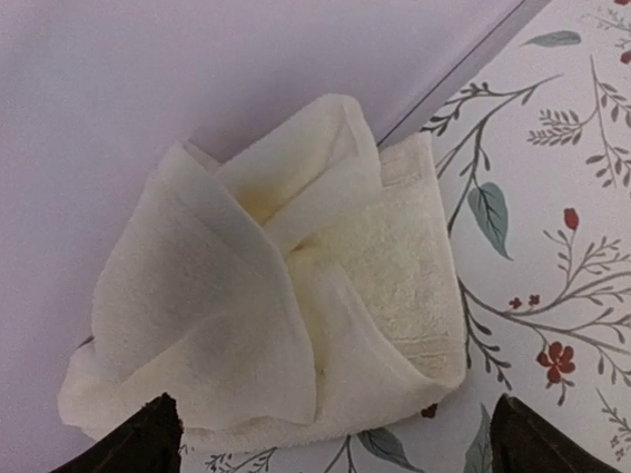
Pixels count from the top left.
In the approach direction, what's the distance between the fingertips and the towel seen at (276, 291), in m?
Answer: 0.05 m.
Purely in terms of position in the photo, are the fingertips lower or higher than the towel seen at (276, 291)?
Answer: Lower.
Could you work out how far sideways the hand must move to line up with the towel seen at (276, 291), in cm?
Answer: 2 cm to the left.
